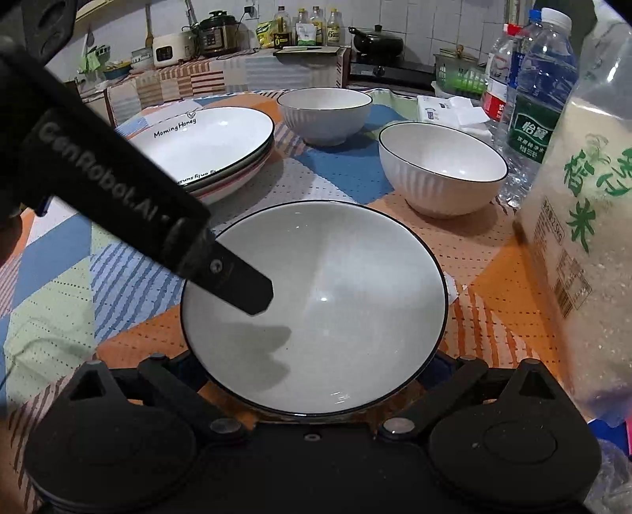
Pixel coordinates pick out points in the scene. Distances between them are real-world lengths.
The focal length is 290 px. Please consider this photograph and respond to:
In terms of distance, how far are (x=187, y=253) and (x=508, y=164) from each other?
1.010 ft

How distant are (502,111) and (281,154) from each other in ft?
0.944

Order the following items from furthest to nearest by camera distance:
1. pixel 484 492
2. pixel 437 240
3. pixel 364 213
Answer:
pixel 437 240, pixel 364 213, pixel 484 492

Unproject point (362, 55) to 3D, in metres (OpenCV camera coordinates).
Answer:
(0.252, -1.095, 1.168)

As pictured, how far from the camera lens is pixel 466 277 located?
19.9cm

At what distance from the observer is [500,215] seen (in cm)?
25.0

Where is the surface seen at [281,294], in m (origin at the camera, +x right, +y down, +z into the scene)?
(-0.018, 0.012, 0.164)

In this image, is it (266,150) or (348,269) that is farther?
(266,150)

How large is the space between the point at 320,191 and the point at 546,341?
0.777ft

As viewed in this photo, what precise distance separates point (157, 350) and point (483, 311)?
219mm

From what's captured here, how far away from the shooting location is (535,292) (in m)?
0.185

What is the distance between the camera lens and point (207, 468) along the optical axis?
0.044 meters

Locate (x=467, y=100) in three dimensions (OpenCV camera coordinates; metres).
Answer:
(0.241, -0.270, 0.353)

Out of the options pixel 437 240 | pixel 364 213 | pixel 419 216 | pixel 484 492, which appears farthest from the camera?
pixel 419 216

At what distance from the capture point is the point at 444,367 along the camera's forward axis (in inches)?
3.69

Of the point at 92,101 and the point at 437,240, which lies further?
the point at 92,101

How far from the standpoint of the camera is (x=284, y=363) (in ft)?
0.463

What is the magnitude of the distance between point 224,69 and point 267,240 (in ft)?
4.544

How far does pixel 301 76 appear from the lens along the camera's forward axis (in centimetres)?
110.8

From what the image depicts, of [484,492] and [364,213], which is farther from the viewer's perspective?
[364,213]

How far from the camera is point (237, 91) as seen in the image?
3.885 ft

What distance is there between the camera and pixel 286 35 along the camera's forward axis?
3.882 ft

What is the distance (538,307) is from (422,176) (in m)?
0.135
